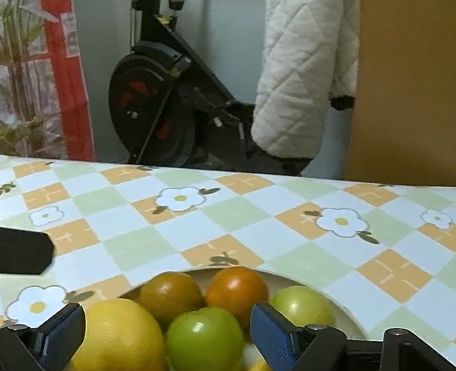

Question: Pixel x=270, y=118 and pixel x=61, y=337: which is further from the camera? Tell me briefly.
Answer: I think pixel x=270, y=118.

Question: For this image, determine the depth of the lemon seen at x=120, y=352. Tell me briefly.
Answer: Roughly 17.4 cm from the viewpoint.

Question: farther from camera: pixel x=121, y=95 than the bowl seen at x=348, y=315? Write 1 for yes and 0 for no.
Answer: 1

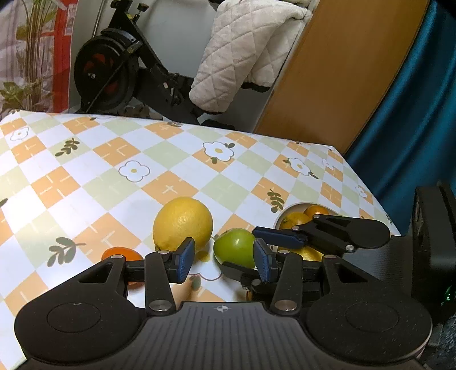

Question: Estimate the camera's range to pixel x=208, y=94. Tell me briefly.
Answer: Estimated at 69.0 cm.

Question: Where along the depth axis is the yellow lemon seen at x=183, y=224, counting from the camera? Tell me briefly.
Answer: I'd say 18.2 cm.

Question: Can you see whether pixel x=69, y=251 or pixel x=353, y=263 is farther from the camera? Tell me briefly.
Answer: pixel x=69, y=251

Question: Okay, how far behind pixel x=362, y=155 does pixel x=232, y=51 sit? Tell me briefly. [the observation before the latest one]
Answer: 75.7 cm farther.

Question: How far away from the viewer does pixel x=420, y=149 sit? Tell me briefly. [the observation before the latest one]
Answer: 52.5 cm, roughly.

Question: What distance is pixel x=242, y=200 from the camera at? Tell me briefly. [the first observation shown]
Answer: Approximately 41.5 cm.

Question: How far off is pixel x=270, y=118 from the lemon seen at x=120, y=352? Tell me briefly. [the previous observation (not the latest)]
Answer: About 67.1 cm, straight-line.

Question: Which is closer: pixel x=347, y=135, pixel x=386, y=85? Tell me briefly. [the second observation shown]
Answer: Pixel x=386, y=85 is closest.

